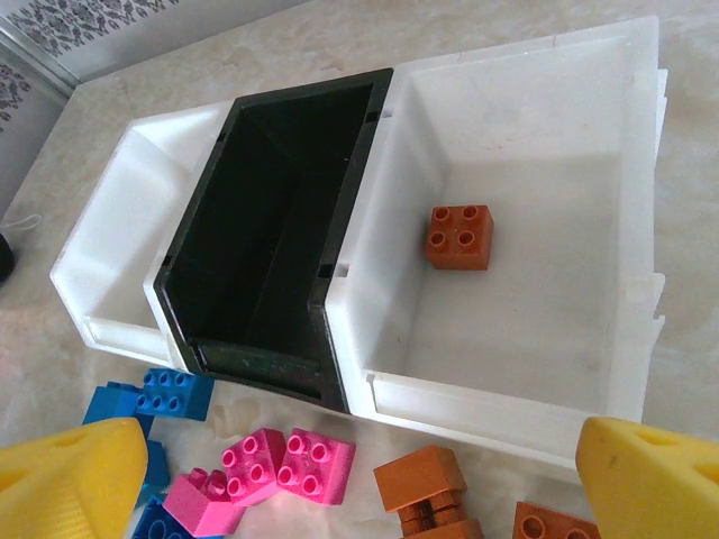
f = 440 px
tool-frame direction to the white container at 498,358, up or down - Down.
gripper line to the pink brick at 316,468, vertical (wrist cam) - 4.6 inches down.
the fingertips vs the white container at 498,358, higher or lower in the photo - Lower.
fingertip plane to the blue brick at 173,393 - 6.4 inches.
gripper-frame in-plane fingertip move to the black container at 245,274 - 3.1 inches left and 2.4 inches down.
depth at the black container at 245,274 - 12.0 inches.
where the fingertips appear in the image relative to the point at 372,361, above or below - Below.
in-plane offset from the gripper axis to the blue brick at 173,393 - 4.9 inches left and 5.0 inches down.
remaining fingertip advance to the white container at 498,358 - 4.6 inches.
